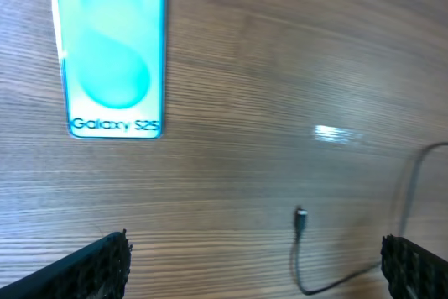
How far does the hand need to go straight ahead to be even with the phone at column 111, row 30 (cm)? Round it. 14 centimetres.
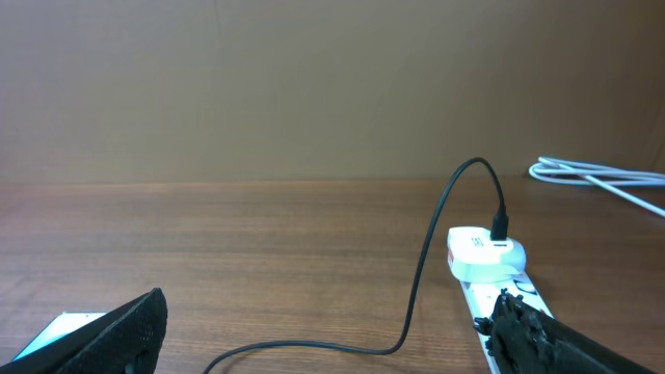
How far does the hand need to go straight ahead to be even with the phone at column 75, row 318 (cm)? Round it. 18 centimetres.
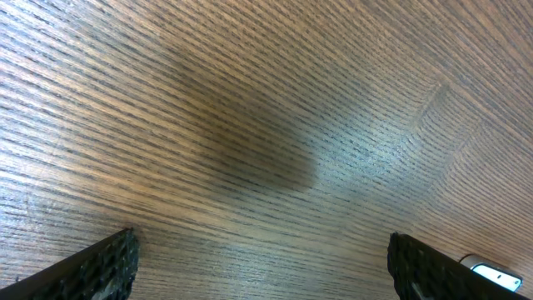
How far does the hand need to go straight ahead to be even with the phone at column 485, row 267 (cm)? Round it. 5 centimetres.
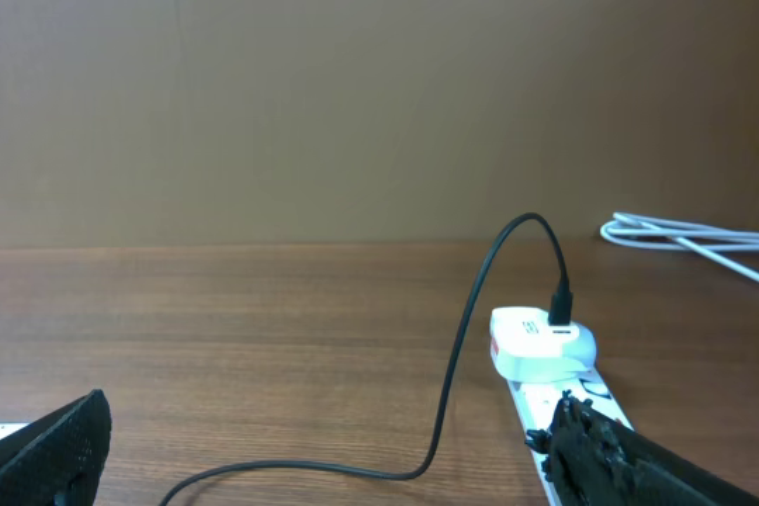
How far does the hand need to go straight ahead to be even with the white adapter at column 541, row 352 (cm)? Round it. 19 centimetres.
